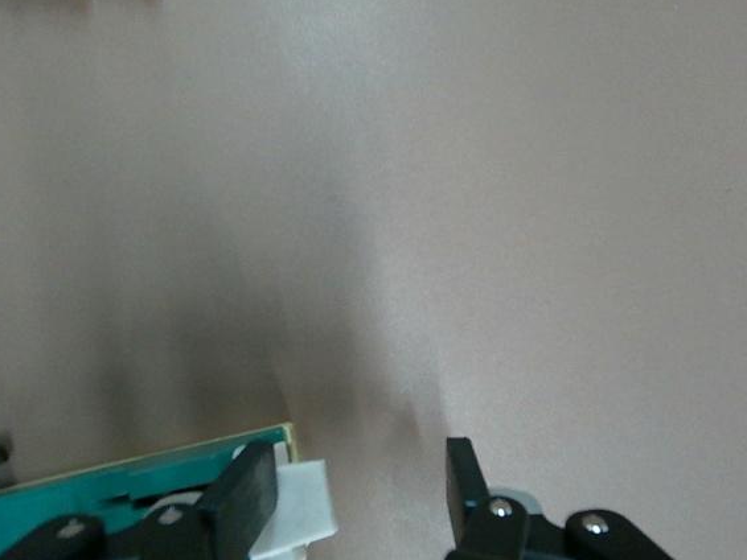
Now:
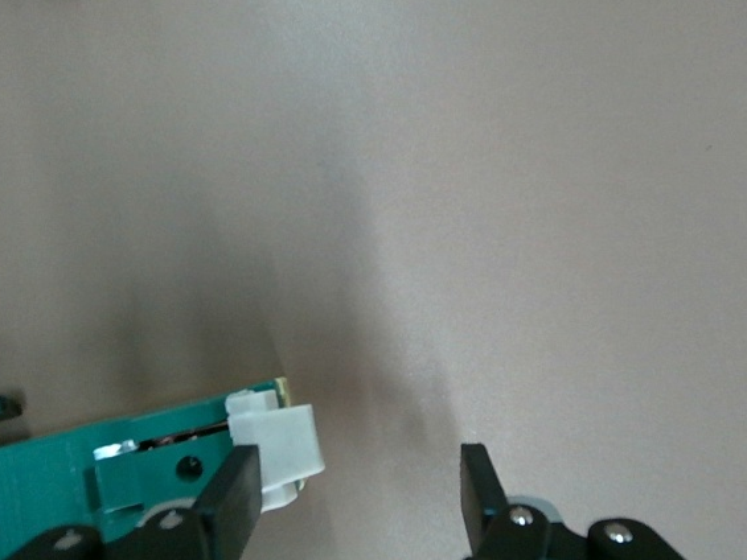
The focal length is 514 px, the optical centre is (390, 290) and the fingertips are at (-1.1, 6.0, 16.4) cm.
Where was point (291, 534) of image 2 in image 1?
out of view
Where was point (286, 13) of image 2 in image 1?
[300, 44]
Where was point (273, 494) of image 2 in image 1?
[280, 558]
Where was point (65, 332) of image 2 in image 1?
[58, 372]
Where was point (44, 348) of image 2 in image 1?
[35, 389]
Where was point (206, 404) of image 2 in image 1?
[211, 458]
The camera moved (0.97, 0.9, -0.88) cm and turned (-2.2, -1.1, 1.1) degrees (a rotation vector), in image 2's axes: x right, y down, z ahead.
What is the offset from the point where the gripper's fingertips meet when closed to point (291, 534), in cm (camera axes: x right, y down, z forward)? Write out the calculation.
In image 1: out of view, so can't triangulate
Depth by eye ≈ 20.9 cm
Right of the camera = (x − centre x) × depth ÷ focal length = (291 − 390) × 20.9 ÷ 514 = -4.0 cm
Down from the camera = (y − centre y) × depth ÷ focal length = (534 − 290) × 20.9 ÷ 514 = 9.9 cm
From the fingertips = (right, down, depth) − fingertips = (-4.0, 9.9, 20.9) − (-1.1, 6.0, 16.4) = (-2.9, 3.9, 4.5) cm
Between the fingers? no
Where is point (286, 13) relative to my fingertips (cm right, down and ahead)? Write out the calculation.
In image 1: (300, 44)
Lens distortion: small
Without the rotation = (300, 44) rotated by (2.2, 1.1, -1.1) degrees = (304, 22)
Parallax in x = 304 − 286 = 18 px
Pixels from centre = 304 − 390 = -86 px
Depth = (focal length × move right − pixels from centre × move ahead) ÷ parallax = (514 × 0.97 − (-86) × (-0.88)) ÷ 18 = (498.58 − 75.68) ÷ 18 = 422.9 ÷ 18 = 23.5 cm
Right of the camera = (x − centre x) × depth ÷ focal length = (286 − 390) × 23.5 ÷ 514 = -4.8 cm
Down from the camera = (y − centre y) × depth ÷ focal length = (13 − 290) × 23.5 ÷ 514 = -12.7 cm
From the fingertips = (right, down, depth) − fingertips = (-4.8, -12.7, 23.5) − (-1.1, 6.0, 16.4) = (-3.7, -18.7, 7.1) cm
Between the fingers? no
